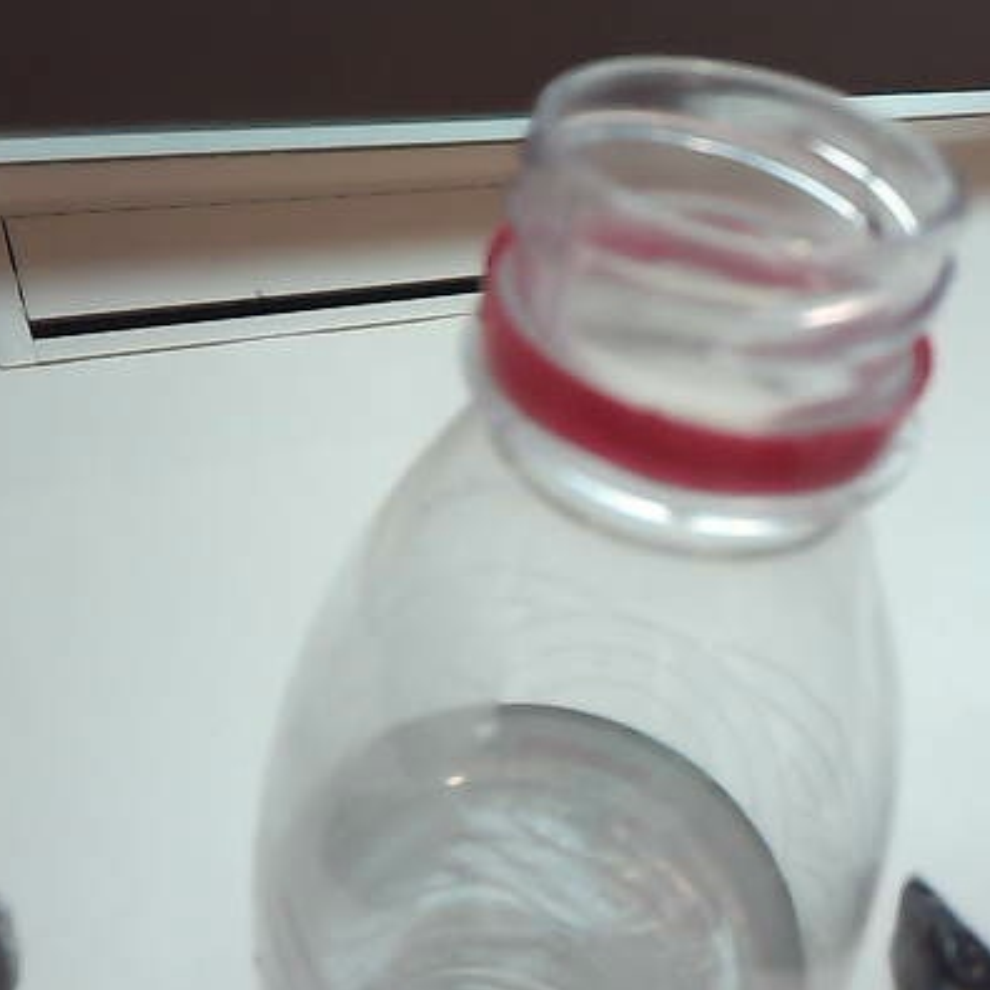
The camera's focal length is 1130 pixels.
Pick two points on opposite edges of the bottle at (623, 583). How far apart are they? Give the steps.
True span ≈ 17.3 cm
Endpoints: (358, 552), (883, 614)
Span in pixels = √((883 - 358)² + (614 - 552)²) = 529 px
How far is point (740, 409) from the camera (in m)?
0.456
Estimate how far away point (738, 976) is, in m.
0.271
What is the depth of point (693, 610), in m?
0.365
